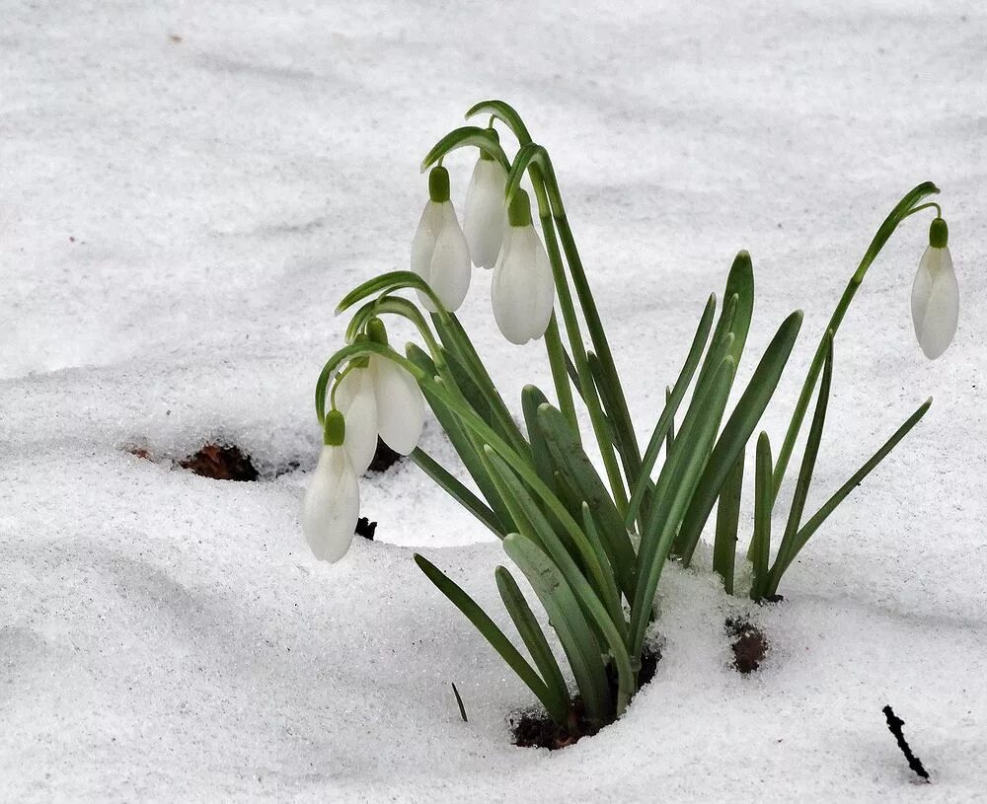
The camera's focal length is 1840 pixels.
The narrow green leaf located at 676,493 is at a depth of 33.7 centimetres.
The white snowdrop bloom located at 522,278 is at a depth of 30.9 centimetres.
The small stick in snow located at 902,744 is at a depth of 32.3 centimetres.
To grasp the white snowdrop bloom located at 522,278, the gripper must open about 1.0 centimetres.
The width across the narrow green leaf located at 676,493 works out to 0.6 centimetres.
